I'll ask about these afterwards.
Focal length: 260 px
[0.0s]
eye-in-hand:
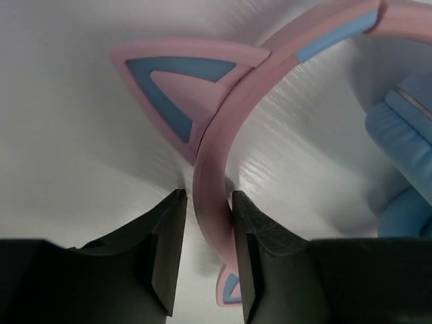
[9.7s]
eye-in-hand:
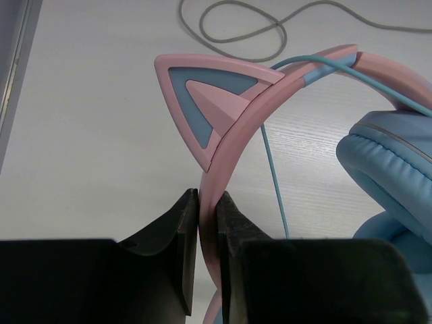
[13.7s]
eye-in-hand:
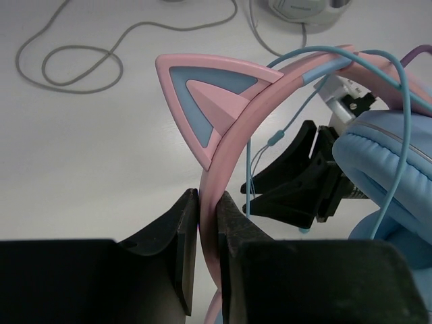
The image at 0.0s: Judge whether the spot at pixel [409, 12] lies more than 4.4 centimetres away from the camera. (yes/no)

Yes.

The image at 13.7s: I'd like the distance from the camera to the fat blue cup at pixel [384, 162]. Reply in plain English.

The distance from the camera to the fat blue cup at pixel [384, 162] comes out to 12.3 centimetres.

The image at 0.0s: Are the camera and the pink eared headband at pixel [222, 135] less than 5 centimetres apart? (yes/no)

No.

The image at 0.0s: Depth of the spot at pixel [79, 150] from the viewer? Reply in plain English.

The depth of the spot at pixel [79, 150] is 13.5 centimetres.

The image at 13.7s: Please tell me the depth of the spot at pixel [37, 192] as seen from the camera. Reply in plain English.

The spot at pixel [37, 192] has a depth from the camera of 41.5 centimetres.

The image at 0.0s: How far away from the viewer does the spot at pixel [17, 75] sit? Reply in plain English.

The spot at pixel [17, 75] has a depth from the camera of 11.2 centimetres.

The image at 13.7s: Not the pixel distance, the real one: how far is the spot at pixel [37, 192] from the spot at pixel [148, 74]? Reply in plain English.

The vector from the spot at pixel [37, 192] to the spot at pixel [148, 74] has a length of 26.8 centimetres.

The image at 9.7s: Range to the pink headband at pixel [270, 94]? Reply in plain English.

In camera coordinates, the pink headband at pixel [270, 94] has a depth of 11.0 centimetres.

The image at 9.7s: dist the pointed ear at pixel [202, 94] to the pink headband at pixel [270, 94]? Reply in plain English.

distance from the pointed ear at pixel [202, 94] to the pink headband at pixel [270, 94] is roughly 2.8 centimetres

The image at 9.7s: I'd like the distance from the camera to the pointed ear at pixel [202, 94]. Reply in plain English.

The pointed ear at pixel [202, 94] sits 11.0 centimetres from the camera.

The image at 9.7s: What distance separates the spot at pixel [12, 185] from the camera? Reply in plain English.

The distance from the camera to the spot at pixel [12, 185] comes out to 37.3 centimetres.

